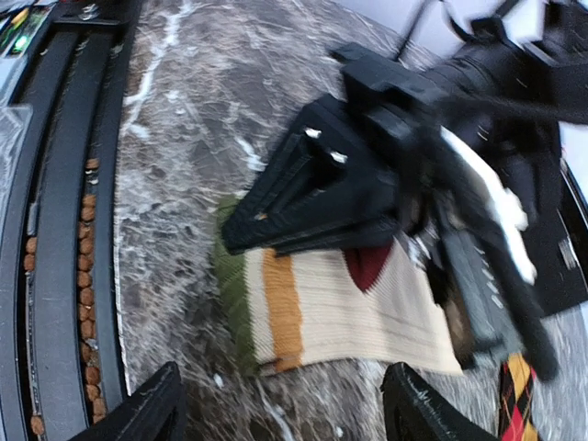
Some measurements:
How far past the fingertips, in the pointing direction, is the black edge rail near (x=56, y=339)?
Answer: approximately 0.9 cm
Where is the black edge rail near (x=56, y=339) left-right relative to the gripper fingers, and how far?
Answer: left 9.8 cm
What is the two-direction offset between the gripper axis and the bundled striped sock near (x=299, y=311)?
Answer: right 0.6 cm / down 2.1 cm
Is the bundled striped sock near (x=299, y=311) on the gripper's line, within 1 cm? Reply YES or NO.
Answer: NO
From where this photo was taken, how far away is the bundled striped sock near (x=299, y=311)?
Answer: approximately 15.5 cm
